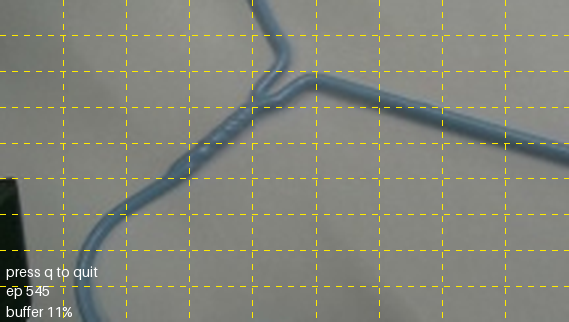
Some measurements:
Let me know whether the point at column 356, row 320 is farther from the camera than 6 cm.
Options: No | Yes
Yes
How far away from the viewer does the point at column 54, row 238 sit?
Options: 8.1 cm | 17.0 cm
17.0 cm
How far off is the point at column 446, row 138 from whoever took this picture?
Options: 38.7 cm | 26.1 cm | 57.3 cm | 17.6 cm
17.6 cm
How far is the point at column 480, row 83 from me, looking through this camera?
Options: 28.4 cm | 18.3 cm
18.3 cm
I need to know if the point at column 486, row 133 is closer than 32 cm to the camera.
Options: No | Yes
Yes
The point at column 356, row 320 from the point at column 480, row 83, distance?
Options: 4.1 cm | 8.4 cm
8.4 cm
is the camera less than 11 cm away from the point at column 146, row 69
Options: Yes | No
No
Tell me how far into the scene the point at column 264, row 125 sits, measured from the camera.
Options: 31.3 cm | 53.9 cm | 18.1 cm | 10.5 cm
18.1 cm
